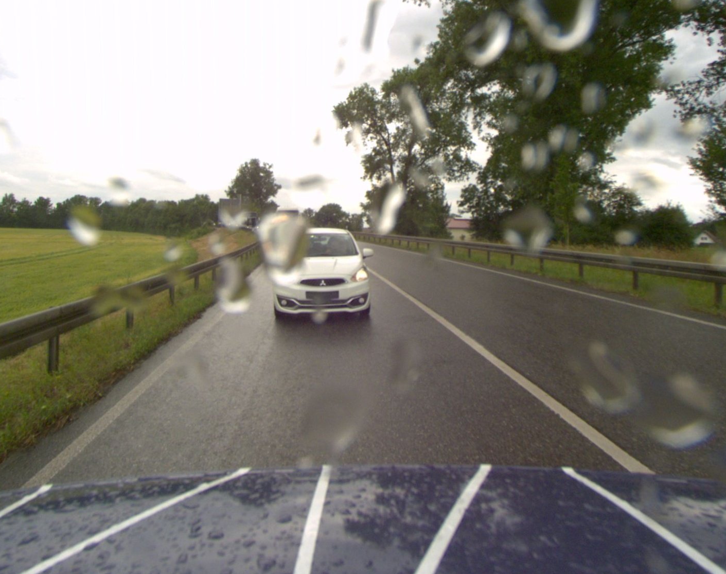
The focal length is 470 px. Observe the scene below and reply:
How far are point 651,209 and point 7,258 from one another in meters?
60.7

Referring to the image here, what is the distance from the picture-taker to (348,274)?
786 cm

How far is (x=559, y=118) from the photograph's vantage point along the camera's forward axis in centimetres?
3284

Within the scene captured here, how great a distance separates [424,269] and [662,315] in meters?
8.67

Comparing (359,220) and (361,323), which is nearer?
(361,323)

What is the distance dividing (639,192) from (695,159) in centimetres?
3602

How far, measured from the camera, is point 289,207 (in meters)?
49.7

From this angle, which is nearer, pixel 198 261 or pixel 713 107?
pixel 713 107

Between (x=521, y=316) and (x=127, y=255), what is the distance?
48156mm

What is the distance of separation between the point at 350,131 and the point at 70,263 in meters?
33.5

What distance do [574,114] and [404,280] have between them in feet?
74.4

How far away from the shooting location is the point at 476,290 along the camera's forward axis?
11795 millimetres

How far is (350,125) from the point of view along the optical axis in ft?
199

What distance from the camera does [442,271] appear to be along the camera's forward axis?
15.7 metres

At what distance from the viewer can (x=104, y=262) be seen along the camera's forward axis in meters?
35.4

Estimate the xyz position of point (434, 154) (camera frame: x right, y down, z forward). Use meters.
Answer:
(8.94, -16.93, 58.84)

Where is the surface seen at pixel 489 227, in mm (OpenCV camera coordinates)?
(16328, -7964, 62201)

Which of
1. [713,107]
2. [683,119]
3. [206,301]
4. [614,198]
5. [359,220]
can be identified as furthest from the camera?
[359,220]

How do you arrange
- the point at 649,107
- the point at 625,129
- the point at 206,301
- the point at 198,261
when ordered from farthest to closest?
the point at 649,107 > the point at 625,129 > the point at 198,261 > the point at 206,301

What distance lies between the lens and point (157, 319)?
801cm

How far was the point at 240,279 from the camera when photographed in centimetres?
1351

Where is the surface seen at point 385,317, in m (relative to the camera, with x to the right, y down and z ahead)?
(0.36, 0.52, 8.56)

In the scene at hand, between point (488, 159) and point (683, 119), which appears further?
point (488, 159)
